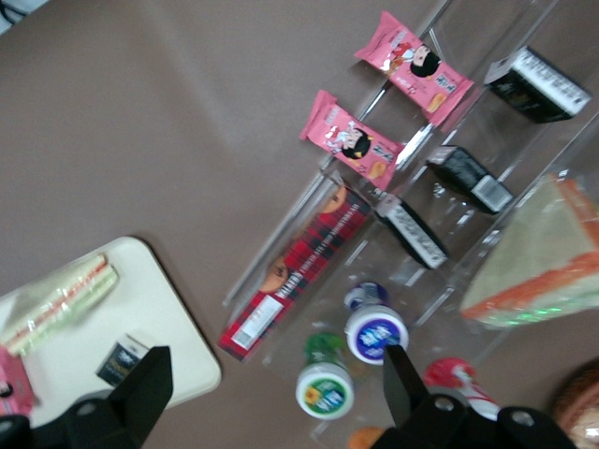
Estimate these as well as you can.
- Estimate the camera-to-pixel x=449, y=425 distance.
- I'd estimate 0.087 meters.
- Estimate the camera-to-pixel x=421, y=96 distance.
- I'd estimate 0.391 meters.
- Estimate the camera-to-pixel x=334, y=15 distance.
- I'd estimate 0.434 meters.
